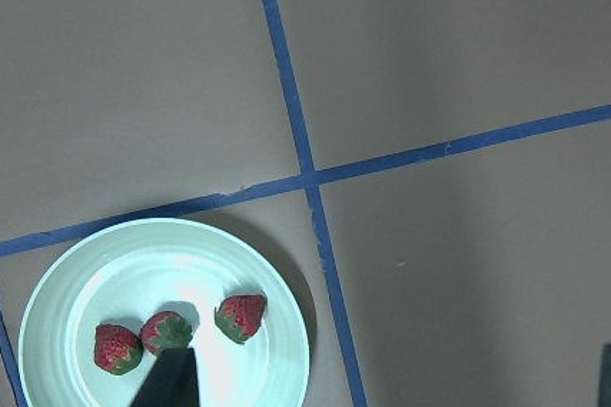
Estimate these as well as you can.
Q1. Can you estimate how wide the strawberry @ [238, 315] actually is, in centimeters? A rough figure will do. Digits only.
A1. 3

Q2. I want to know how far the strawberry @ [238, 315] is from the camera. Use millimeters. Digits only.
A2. 448

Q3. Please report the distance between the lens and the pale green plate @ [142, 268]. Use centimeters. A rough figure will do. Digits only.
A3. 47

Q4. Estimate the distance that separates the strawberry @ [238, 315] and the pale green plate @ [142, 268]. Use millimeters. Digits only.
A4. 78

